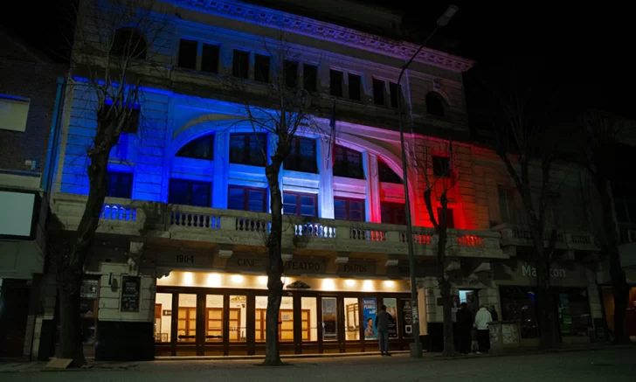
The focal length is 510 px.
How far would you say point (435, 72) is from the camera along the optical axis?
28.4 metres

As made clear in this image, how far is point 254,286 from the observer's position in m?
21.2

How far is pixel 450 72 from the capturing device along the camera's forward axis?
2886 cm

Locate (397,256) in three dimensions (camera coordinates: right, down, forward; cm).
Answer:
(353, 289, 2255)

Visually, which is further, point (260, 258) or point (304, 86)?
point (304, 86)

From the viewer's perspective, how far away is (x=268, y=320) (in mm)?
15594

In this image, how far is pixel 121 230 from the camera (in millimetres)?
17688

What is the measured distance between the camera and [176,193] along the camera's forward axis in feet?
70.0

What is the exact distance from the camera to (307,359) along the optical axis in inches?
745

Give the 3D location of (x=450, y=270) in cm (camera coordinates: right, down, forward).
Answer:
(614, 369, 2370)

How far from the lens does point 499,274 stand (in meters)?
25.5

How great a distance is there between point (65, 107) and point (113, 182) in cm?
339

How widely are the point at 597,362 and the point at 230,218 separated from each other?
12790mm

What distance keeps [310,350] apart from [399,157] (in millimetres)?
10487

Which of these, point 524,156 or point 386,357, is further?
point 524,156

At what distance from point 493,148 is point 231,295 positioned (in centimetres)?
1618

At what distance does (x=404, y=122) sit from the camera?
26.4 m

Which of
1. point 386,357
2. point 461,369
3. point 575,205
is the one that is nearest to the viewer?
point 461,369

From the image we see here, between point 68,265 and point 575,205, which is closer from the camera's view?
point 68,265

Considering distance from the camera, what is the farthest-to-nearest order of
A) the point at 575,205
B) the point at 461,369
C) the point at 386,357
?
the point at 575,205
the point at 386,357
the point at 461,369

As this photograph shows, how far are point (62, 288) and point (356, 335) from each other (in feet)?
42.1

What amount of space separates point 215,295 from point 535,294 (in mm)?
16303

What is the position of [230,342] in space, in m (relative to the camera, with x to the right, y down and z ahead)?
(-3.51, 6.04, 20.39)
